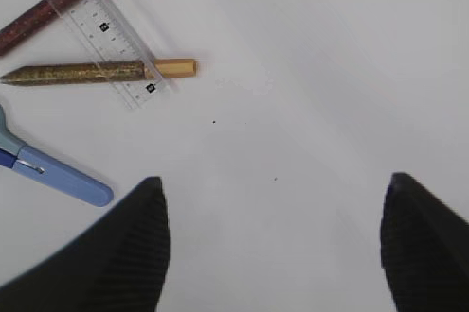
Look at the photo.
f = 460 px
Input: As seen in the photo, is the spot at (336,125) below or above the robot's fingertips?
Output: above
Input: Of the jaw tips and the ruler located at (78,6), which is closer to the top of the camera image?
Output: the ruler located at (78,6)
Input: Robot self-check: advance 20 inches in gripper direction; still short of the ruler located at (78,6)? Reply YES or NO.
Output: NO
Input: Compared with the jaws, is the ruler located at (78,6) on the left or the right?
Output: left
